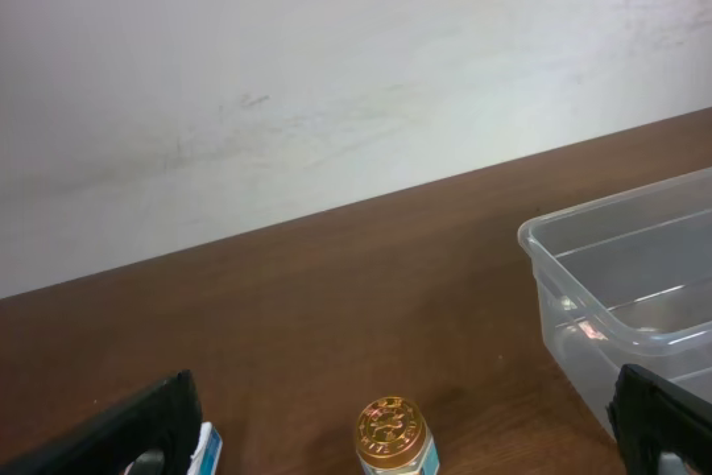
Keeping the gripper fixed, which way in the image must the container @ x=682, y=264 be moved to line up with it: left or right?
left
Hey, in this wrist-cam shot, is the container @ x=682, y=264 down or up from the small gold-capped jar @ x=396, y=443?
up
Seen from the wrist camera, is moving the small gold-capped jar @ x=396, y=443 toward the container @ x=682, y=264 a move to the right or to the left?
right
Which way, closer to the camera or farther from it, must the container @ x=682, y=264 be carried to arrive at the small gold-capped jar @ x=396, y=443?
closer
